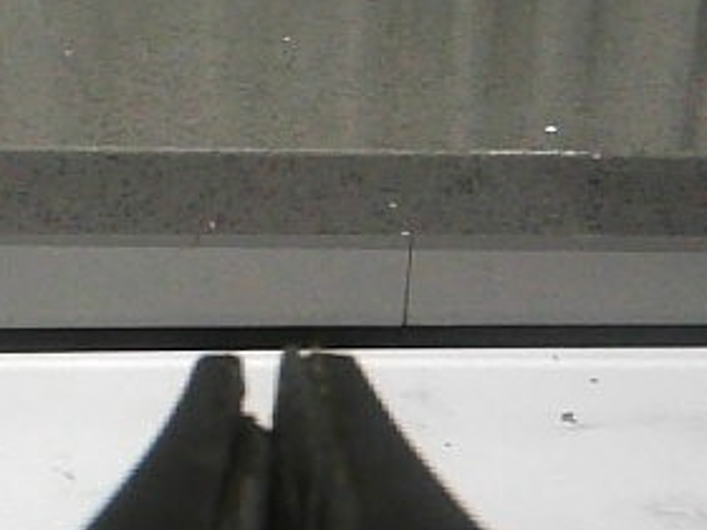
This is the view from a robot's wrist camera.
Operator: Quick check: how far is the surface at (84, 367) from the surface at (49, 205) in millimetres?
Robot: 72 millimetres
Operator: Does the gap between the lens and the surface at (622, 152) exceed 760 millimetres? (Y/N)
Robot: N
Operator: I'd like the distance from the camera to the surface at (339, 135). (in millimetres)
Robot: 542 millimetres
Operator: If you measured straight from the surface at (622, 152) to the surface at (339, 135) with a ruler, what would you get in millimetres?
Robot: 122 millimetres
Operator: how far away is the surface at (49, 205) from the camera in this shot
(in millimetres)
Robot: 516 millimetres
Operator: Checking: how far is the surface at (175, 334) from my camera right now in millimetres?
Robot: 567 millimetres
